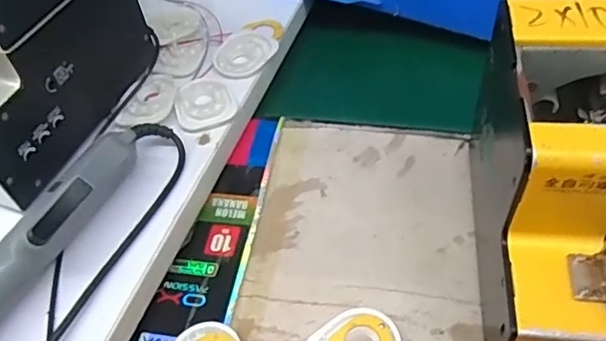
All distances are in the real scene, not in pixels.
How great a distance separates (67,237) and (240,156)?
0.480 feet

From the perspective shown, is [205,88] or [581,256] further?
[205,88]

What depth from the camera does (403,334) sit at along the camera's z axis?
1.170 ft

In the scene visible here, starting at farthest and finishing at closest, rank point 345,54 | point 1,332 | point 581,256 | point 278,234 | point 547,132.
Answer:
point 345,54 > point 278,234 > point 1,332 > point 581,256 > point 547,132

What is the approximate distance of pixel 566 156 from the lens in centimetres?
25.3

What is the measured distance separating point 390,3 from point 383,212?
0.721 ft

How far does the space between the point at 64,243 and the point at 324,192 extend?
0.621 feet

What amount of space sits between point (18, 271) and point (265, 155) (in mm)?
198

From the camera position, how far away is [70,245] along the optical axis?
38.6 centimetres

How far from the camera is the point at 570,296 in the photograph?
0.907 ft

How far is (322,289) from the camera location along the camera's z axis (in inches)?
15.06

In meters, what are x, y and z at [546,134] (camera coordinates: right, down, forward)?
(0.113, -0.017, 0.258)

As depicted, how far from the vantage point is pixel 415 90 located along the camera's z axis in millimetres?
575

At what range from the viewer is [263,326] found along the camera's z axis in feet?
1.212

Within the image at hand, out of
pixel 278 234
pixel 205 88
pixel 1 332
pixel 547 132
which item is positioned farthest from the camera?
pixel 205 88

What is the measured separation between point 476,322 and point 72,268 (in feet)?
0.884

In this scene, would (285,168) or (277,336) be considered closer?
(277,336)

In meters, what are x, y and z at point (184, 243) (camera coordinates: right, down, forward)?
(-0.088, 0.054, 0.412)

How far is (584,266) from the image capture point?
0.930 ft

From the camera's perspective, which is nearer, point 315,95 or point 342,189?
point 342,189

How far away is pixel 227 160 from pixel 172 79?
8.7 cm

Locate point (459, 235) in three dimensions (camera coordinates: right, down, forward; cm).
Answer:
(11.3, 4.7, 40.2)

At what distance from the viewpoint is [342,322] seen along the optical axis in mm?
359
